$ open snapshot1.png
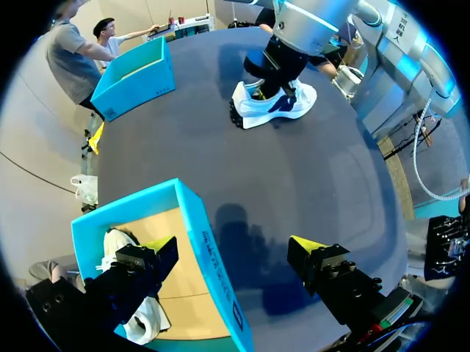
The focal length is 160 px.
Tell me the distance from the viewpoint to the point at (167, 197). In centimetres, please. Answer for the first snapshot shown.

Approx. 24.9 cm.

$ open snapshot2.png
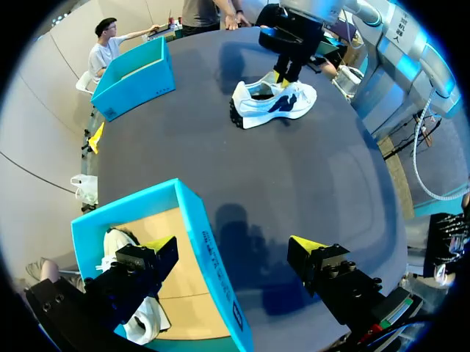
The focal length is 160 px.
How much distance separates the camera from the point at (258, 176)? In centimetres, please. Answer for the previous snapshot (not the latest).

Approx. 35.9 cm.

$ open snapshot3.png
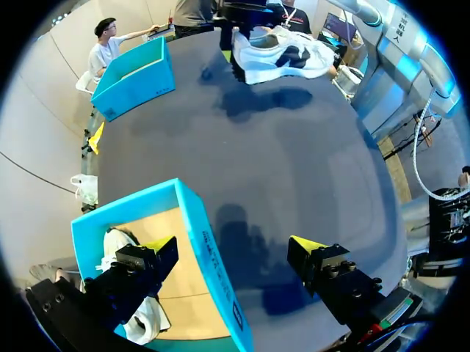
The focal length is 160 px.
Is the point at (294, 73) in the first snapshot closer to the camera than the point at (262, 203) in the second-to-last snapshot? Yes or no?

Yes.

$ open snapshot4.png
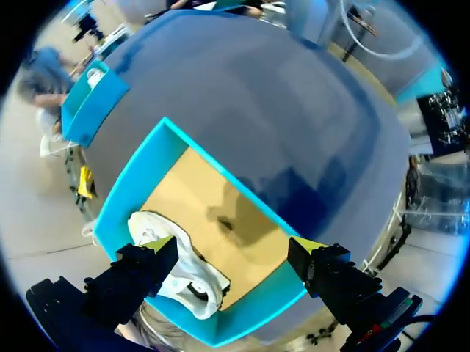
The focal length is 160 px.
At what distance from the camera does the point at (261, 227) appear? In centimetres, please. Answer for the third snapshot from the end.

Approx. 32.3 cm.

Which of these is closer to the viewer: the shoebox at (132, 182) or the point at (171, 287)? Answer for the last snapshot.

The point at (171, 287).

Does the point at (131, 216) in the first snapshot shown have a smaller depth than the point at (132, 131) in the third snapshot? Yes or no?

Yes.

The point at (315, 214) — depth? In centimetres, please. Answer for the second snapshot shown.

Approx. 32.8 cm.

